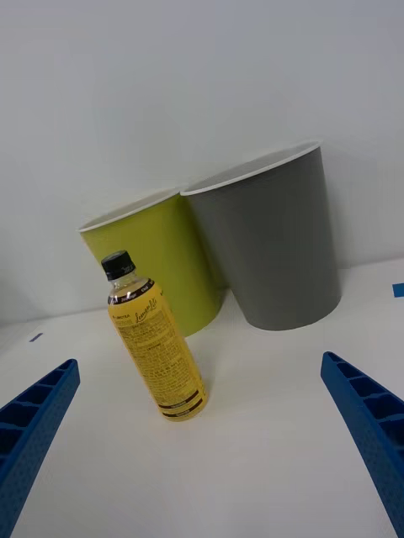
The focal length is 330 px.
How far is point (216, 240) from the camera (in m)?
0.45
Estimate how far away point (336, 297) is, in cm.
48.2
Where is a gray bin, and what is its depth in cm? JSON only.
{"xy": [271, 232], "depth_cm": 41.0}
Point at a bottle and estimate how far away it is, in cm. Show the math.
Location: (140, 313)
Opposite edges: (126, 347), (175, 324)
Apparent size = sqrt((175 - 126)^2 + (347 - 324)^2) = 54 px
True size: about 5.8 cm
Distance = focal length * true size / apparent size = 330 * 5.8 / 54 = 35.4 cm
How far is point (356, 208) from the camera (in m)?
0.54
